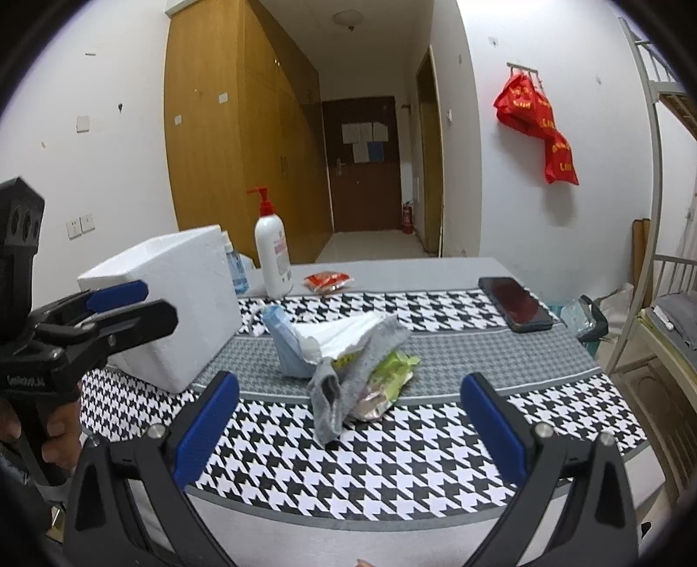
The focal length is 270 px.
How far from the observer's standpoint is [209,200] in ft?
4.586

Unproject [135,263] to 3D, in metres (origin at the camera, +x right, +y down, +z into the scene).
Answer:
(-0.345, -0.054, 0.325)

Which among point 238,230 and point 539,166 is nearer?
point 539,166

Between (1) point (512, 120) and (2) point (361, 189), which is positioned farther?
(2) point (361, 189)

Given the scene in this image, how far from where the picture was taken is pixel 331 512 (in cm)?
14.8

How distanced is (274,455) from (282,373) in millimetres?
106

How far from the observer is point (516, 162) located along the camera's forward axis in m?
1.028

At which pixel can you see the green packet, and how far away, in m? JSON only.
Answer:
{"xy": [388, 380], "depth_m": 0.234}

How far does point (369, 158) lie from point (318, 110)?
1.015m

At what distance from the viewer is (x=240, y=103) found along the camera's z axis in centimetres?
114.0

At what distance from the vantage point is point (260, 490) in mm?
164

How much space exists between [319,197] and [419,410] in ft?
10.603

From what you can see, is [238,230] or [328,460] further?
[238,230]

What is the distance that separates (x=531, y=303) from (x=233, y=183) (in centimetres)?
153.3

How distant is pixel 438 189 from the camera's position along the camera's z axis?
2.502m

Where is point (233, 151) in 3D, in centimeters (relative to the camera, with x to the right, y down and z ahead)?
(-65.6, -82.6, 125.0)

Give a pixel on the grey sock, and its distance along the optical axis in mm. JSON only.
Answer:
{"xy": [336, 384], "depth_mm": 211}

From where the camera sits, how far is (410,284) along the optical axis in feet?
1.565

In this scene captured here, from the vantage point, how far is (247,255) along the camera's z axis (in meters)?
1.555
